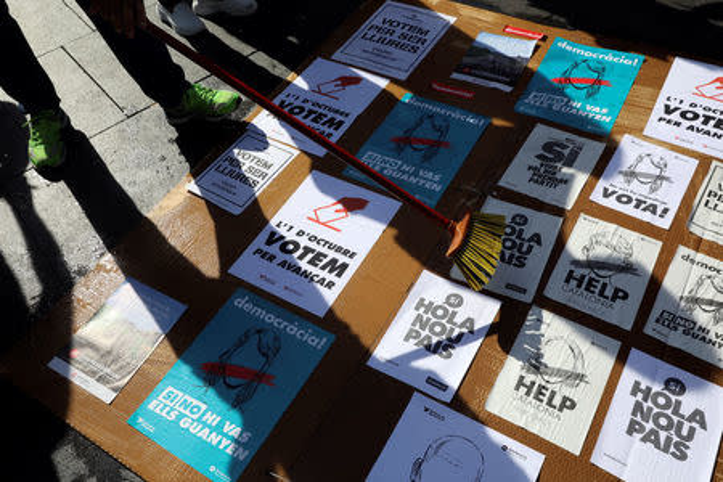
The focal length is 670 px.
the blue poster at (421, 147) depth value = 6.6 ft
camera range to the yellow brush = 5.5 ft
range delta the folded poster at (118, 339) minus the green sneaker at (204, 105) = -1.2 ft
